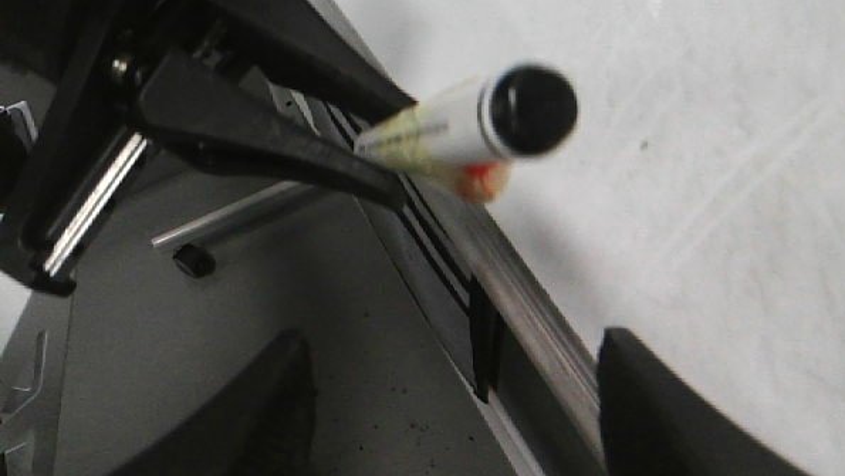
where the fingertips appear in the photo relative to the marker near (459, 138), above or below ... below
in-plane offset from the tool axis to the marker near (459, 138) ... left 0.0 centimetres / up 3.5 centimetres
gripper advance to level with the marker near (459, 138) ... 2.3 centimetres
